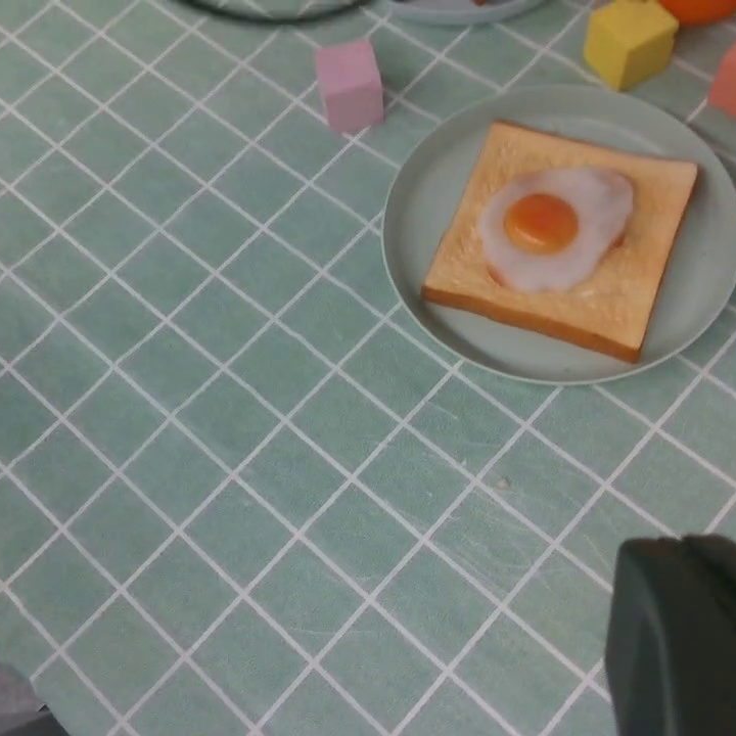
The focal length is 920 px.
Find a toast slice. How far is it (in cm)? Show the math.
Location: (596, 315)
Edges: (461, 202), (666, 264)
Size in pixels = sqrt((666 - 461)**2 + (264 - 202)**2) = 214 px
True size ~ 11.2 cm
Distance = focal length * true size / size in pixels = 920 * 11.2 / 214 = 48.1 cm
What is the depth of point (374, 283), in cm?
52.1
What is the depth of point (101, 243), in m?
0.56
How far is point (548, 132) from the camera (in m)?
0.54
